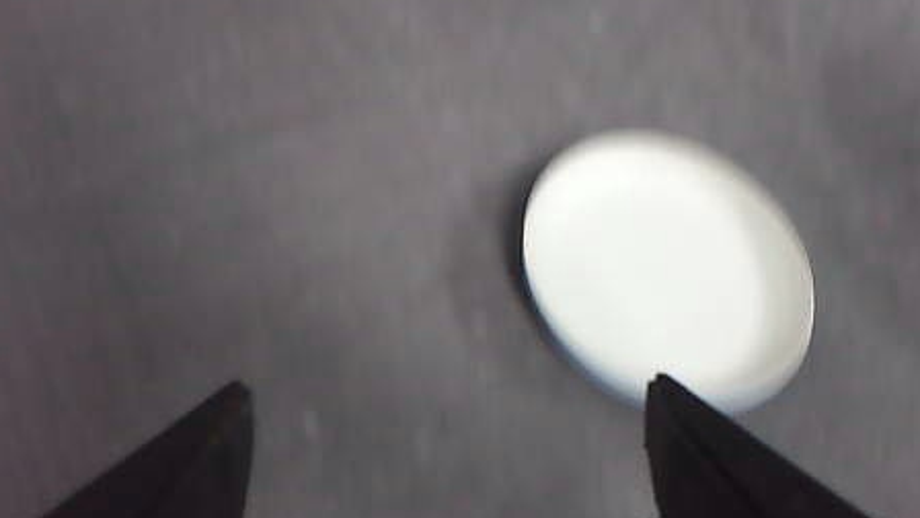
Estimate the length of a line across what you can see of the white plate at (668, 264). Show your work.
Real size ≈ 20.2 cm
Opposite edges: (524, 254), (812, 284)
Size in the image = √((812 − 524)² + (284 − 254)²) = 290 px
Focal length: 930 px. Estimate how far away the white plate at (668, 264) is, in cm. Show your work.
Distance = focal length × real size / size in the image = 930 × 20.2 / 290 = 64.8 cm
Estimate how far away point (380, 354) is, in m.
0.590
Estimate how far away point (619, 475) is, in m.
0.573
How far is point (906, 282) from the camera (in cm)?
69.0
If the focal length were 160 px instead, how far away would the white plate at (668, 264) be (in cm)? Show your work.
Distance = focal length × real size / size in the image = 160 × 20.2 / 290 = 11.1 cm
